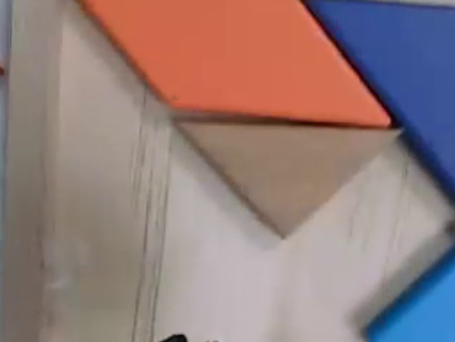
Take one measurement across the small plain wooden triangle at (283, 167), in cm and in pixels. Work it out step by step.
Physical size: about 2.6 cm
Opposite edges: (279, 234), (286, 124)
Size in pixels = sqrt((286 - 279)^2 + (234 - 124)^2) = 110 px
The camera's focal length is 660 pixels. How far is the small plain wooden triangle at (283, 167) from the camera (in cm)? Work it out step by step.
Distance from the camera = focal length * physical size / size in pixels = 660 * 2.6 / 110 = 15.6 cm
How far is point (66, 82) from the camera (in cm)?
16.1
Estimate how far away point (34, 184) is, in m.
0.163
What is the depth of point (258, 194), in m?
0.158
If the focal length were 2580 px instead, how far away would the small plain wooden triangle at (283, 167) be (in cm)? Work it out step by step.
Distance from the camera = focal length * physical size / size in pixels = 2580 * 2.6 / 110 = 61.0 cm
